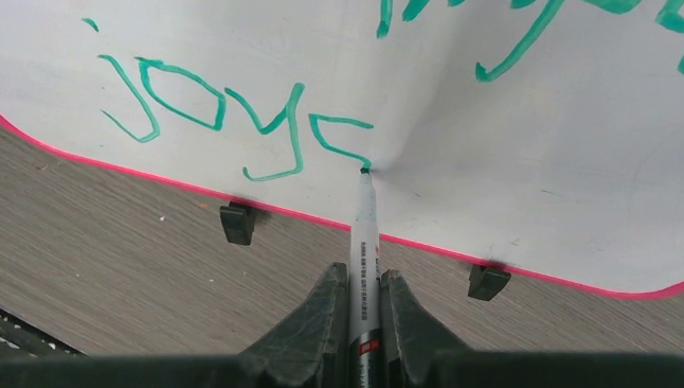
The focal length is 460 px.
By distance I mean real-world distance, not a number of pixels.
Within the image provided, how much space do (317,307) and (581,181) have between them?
103mm

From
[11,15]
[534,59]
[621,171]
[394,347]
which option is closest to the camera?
[394,347]

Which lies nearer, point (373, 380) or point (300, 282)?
point (373, 380)

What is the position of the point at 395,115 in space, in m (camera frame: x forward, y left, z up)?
(0.150, -0.018, 0.025)

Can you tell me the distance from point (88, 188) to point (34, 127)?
0.203 feet

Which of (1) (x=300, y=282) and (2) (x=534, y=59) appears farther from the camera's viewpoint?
(1) (x=300, y=282)

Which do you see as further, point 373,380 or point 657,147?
point 657,147

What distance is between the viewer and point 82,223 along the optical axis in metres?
0.305

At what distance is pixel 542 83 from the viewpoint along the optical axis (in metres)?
0.119

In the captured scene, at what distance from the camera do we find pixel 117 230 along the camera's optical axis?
30.3 cm

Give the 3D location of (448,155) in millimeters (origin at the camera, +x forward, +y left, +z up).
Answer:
(160, -38, 14)

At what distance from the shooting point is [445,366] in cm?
4.0

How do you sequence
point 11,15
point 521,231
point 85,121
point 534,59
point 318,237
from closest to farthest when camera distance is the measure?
1. point 534,59
2. point 11,15
3. point 521,231
4. point 85,121
5. point 318,237

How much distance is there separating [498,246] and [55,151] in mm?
242

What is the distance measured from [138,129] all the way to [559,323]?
261 millimetres

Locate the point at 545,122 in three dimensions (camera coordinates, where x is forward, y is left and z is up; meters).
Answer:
(0.131, -0.060, 0.021)

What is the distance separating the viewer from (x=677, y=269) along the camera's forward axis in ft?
0.611

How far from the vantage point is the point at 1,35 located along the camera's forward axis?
0.177m

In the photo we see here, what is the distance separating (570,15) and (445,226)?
124 millimetres

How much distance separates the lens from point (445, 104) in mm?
138

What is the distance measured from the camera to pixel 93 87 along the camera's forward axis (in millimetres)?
191

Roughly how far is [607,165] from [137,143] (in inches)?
7.96

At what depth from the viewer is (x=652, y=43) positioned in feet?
0.325
